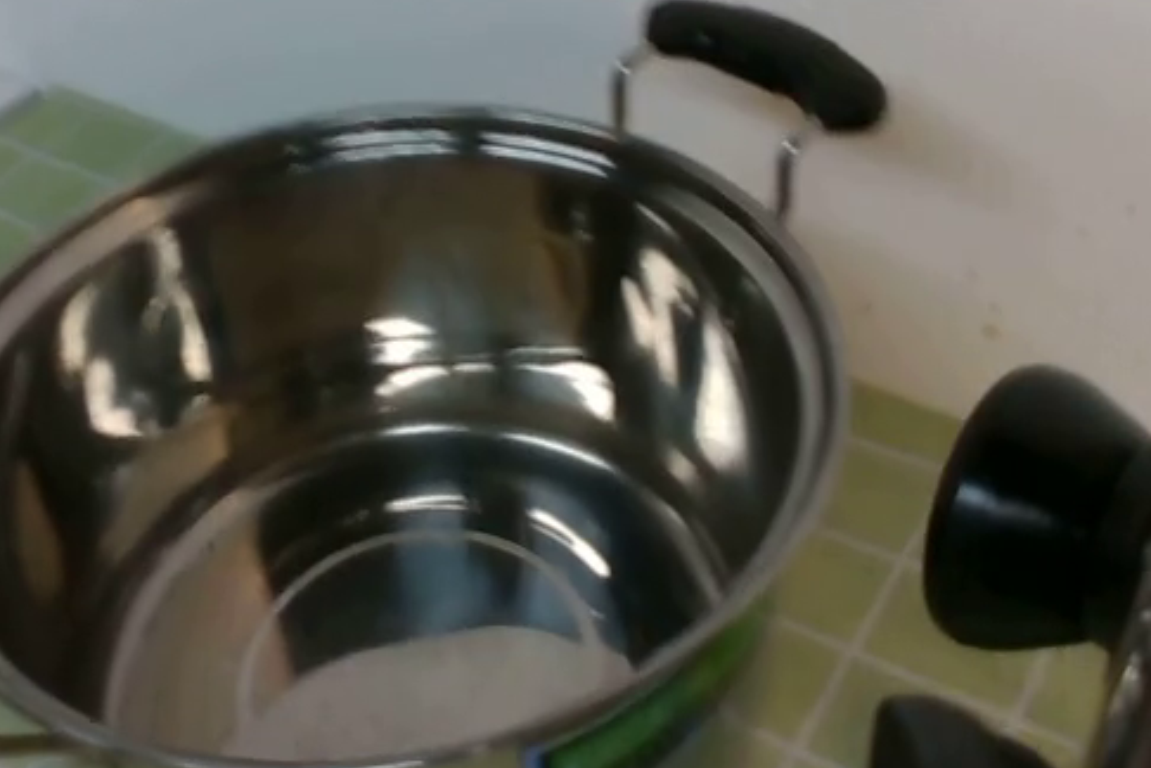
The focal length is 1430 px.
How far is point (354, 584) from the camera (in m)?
0.473
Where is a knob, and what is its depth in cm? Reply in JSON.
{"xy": [1045, 510], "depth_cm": 17.4}
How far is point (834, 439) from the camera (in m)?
0.324
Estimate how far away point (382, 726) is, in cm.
43.6
